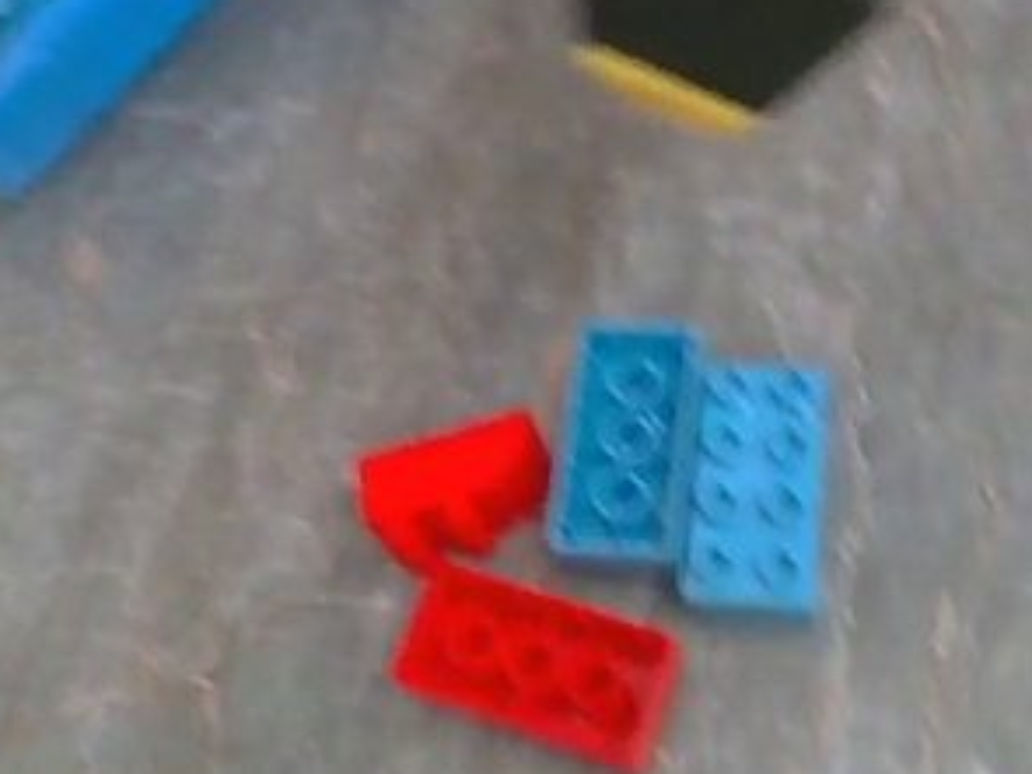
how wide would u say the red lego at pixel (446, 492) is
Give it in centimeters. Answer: about 3.3 centimeters
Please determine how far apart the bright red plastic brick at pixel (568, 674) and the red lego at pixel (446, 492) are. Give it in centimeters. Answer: about 5.4 centimeters
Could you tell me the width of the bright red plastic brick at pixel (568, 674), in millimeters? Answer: about 32 millimeters
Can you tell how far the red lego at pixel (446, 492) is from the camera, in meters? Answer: about 0.346 meters
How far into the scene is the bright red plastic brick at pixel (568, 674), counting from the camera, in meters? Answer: about 0.332 meters
